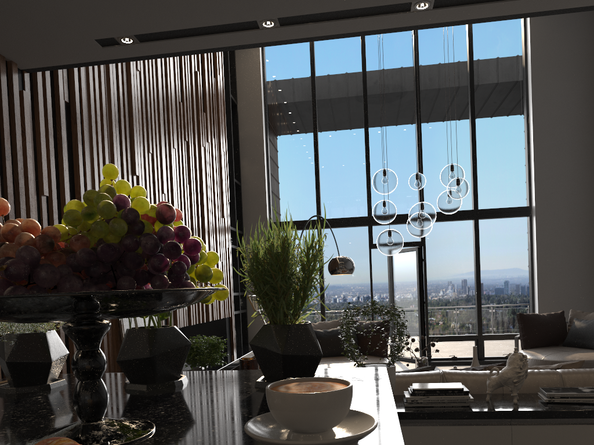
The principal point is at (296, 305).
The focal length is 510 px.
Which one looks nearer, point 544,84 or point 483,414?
point 483,414

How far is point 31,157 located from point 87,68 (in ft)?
3.43

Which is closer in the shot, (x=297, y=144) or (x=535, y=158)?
(x=535, y=158)

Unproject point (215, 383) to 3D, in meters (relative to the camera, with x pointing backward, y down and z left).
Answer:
(-1.02, 0.16, 0.16)

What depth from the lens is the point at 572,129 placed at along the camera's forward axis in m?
7.87

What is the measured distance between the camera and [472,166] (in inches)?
325

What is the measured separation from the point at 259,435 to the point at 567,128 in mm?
8910

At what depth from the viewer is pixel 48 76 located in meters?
3.08

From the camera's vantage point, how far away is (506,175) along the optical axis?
827cm

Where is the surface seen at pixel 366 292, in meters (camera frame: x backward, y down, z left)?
(-8.65, -0.21, -1.18)

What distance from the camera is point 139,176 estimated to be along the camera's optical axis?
428 cm

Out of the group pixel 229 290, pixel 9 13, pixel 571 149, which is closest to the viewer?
pixel 9 13

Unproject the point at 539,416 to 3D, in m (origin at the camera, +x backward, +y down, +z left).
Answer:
(-2.45, 0.54, -1.17)

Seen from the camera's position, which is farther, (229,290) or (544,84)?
(544,84)

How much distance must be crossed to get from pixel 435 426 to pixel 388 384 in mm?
1742

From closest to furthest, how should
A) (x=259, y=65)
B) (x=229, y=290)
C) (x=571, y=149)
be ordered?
(x=229, y=290)
(x=571, y=149)
(x=259, y=65)

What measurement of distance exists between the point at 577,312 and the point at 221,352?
16.2 ft

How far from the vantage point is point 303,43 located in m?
8.65

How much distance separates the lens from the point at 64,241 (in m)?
0.65

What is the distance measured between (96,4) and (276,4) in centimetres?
81

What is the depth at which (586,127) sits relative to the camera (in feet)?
25.7

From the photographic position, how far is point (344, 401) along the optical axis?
56 cm

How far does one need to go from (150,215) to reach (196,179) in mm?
5378
